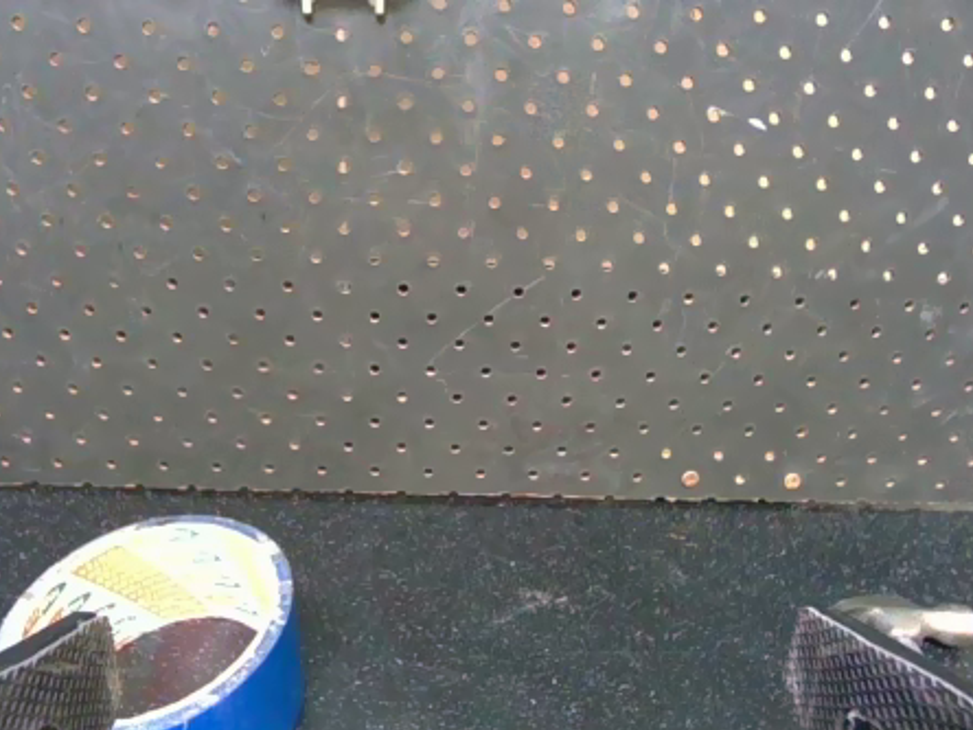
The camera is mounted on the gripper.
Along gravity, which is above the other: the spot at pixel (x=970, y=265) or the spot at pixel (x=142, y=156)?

spot at pixel (x=142, y=156)

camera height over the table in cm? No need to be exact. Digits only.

23

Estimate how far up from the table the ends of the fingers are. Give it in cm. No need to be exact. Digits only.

15

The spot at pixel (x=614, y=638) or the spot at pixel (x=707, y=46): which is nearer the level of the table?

spot at pixel (x=614, y=638)

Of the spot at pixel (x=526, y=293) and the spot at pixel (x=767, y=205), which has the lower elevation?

spot at pixel (x=526, y=293)

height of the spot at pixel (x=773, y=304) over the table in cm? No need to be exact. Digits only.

10

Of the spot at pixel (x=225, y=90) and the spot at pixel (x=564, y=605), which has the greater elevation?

spot at pixel (x=225, y=90)

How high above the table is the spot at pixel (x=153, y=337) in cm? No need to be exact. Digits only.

8

